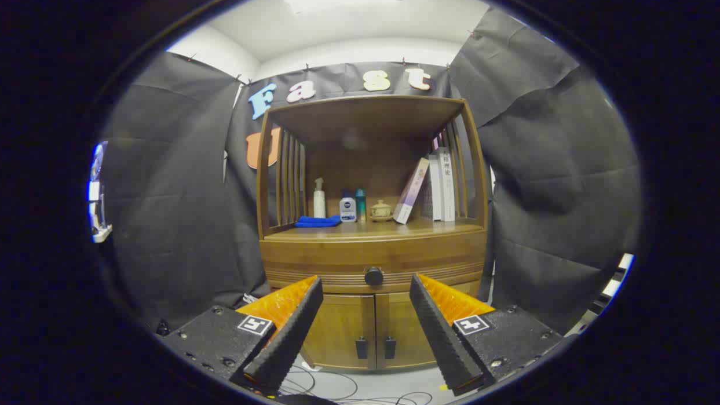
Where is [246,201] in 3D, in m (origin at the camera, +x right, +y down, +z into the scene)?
(-0.772, -0.006, 1.097)

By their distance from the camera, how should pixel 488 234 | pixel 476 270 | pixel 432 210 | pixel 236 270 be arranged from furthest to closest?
pixel 236 270, pixel 488 234, pixel 432 210, pixel 476 270

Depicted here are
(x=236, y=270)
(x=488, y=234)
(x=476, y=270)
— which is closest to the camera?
(x=476, y=270)

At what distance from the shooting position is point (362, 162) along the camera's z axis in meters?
0.75

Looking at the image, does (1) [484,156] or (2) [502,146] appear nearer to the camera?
(2) [502,146]

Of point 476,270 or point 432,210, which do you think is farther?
point 432,210

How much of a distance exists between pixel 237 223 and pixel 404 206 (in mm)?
1106

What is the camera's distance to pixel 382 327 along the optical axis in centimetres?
38.2

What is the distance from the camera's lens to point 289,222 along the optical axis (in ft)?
1.92

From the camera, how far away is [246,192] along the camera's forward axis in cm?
107.1

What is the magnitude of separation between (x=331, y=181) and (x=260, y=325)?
0.73m

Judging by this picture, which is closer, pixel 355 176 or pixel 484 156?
pixel 355 176

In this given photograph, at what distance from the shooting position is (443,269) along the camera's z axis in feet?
1.24

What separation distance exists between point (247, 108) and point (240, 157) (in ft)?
1.48

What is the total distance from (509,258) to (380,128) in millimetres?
924

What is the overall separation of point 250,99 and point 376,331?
1.67 meters

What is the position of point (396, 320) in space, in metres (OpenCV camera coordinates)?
(0.089, 0.346, 0.379)

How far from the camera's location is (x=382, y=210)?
668mm

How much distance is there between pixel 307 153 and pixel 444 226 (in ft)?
2.09

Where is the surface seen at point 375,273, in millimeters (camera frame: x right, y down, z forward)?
(32, 172, 369)

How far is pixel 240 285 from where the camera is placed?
100.5 cm

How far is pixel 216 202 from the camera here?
915 millimetres

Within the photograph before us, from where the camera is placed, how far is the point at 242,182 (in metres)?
1.05
